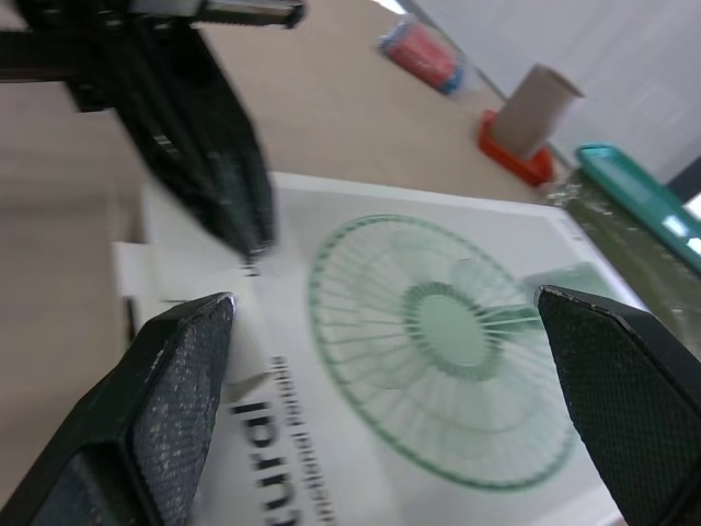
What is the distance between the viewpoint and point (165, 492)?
2.51 inches

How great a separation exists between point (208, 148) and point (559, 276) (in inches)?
6.65

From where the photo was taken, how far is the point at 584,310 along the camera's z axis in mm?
84

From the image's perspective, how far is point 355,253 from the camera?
0.157 m

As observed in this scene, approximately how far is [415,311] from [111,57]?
0.122m

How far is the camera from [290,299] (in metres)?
0.131

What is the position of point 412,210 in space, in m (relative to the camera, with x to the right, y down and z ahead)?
(0.027, -0.025, 0.192)

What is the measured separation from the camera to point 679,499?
0.201 feet

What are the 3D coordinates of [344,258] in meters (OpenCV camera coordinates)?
(-0.002, -0.003, 0.153)

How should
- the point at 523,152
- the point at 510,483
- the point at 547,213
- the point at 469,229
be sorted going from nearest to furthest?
the point at 510,483 → the point at 469,229 → the point at 547,213 → the point at 523,152

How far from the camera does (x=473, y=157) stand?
46.5cm

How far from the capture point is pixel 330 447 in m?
0.108

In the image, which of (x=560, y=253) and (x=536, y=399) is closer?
(x=536, y=399)

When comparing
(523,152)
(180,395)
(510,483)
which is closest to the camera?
(180,395)

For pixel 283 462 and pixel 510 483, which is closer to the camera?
pixel 283 462

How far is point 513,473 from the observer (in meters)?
0.125

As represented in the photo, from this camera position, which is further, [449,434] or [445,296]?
[445,296]

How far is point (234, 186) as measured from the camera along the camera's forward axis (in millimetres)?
126

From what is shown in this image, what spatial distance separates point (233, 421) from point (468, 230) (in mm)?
139

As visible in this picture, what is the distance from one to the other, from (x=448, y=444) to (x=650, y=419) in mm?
66

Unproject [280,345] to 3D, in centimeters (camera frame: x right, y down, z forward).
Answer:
(-2.0, 2.2, 12.0)

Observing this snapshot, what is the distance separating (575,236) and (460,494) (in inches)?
7.04

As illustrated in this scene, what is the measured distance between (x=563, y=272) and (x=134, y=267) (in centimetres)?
18.9
